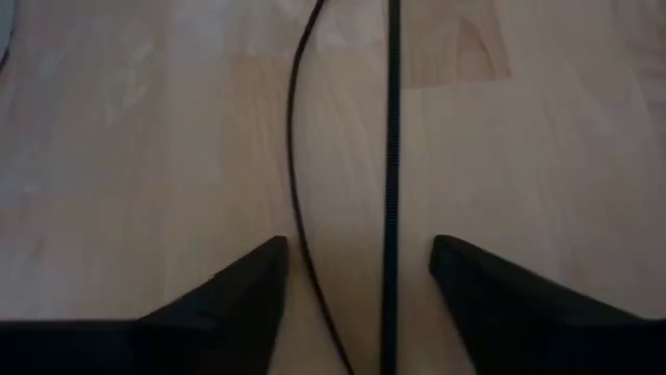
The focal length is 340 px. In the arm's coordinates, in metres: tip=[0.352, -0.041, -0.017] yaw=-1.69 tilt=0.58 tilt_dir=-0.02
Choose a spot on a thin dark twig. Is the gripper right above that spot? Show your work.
Thin dark twig: pixel (392, 156)
Spot straight below the gripper: (366, 248)
Gap right in the image ≈ 0.009 m
Gap up in the image ≈ 0.028 m
Image right, in the arm's axes = (cos(yaw), sin(yaw)) = (cos(-1.69), sin(-1.69)) = (-0.119, -0.993)
Image up, in the arm's axes = (-sin(yaw), cos(yaw)) = (0.993, -0.119)
Move = gap right · image right + gap up · image up = 0.009 · (-0.119, -0.993) + 0.028 · (0.993, -0.119) = (0.027, -0.012) m
New position = tip + move = (0.352, -0.041) + (0.027, -0.012) = (0.379, -0.053) m
Distance to move = √(0.027² + (-0.012)²) = 0.030 m
Lined up (within 0.02 m)? 0.030 ≥ 0.02, so no
